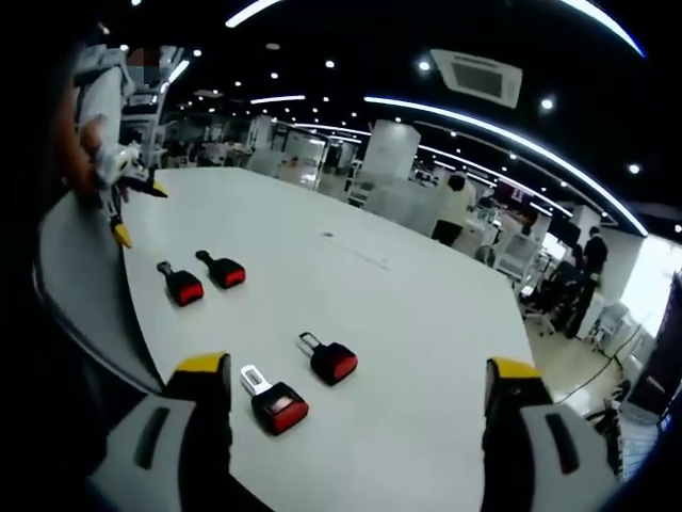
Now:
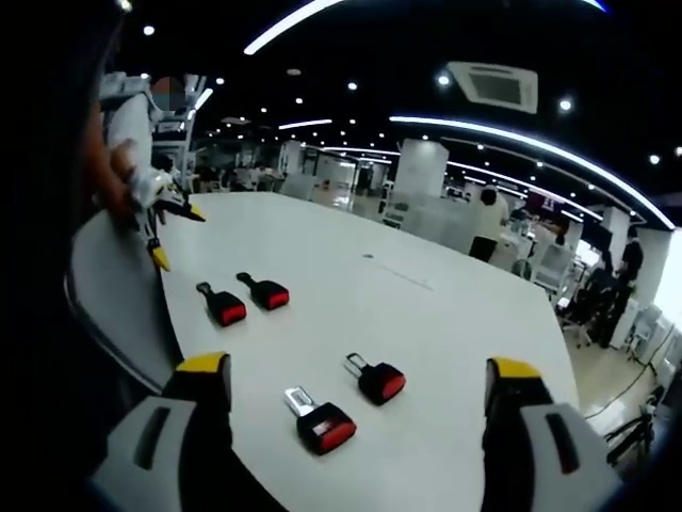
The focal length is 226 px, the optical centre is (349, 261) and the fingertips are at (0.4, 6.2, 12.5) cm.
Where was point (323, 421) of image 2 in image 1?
[276, 401]
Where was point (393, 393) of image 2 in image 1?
[345, 373]
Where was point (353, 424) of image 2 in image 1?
[305, 404]
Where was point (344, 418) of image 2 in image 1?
[297, 398]
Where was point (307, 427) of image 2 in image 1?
[261, 406]
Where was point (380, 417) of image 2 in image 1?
[332, 397]
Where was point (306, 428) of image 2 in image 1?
[260, 407]
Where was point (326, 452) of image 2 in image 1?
[281, 433]
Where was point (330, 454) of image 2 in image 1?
[285, 435]
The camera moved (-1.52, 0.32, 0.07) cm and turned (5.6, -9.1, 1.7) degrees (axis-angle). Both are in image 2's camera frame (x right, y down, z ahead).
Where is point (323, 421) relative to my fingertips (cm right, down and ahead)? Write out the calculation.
In image 1: (276, 401)
Lens distortion: too large to triangulate
Estimated depth ≈ 18.5 cm
Right of the camera ≈ -2.6 cm
Down from the camera ≈ 16.3 cm
From the fingertips = (right, down, depth) - fingertips = (-2.6, 16.3, 18.5) - (0.4, 6.2, 12.5) = (-3.0, 10.1, 6.0) cm
Between the fingers? no
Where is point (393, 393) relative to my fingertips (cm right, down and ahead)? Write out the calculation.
In image 1: (345, 373)
Lens distortion: too large to triangulate
Estimated depth ≈ 25.0 cm
Right of the camera ≈ 5.7 cm
Down from the camera ≈ 16.9 cm
From the fingertips = (right, down, depth) - fingertips = (5.7, 16.9, 25.0) - (0.4, 6.2, 12.5) = (5.3, 10.7, 12.5) cm
Between the fingers? no
